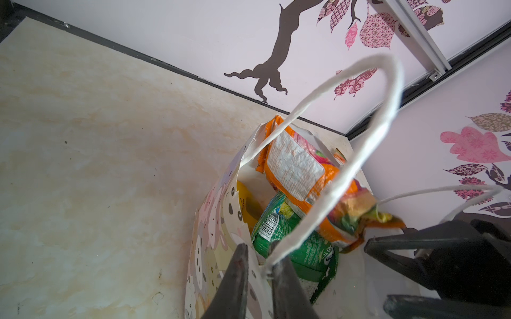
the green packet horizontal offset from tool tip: right by 3.0 inches
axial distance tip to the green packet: 3.4 inches
